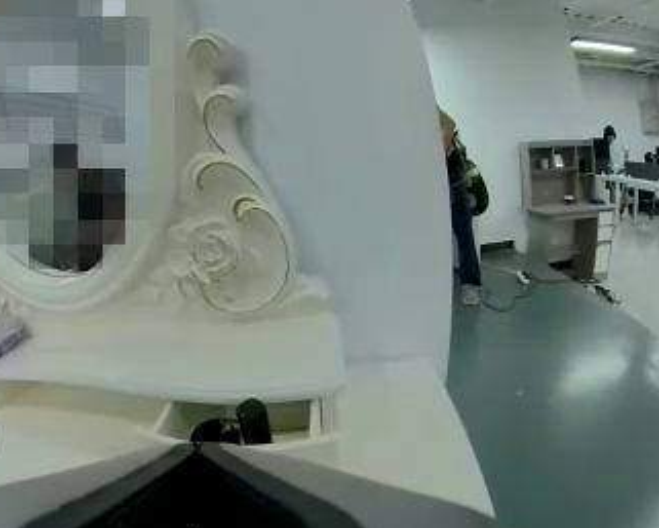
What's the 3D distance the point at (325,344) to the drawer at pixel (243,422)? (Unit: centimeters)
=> 11.4 centimetres.
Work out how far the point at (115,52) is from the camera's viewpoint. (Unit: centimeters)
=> 29.2 centimetres.
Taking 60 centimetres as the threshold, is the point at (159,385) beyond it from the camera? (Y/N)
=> N.
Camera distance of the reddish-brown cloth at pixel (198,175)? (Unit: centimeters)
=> I can't find the reddish-brown cloth in this picture.
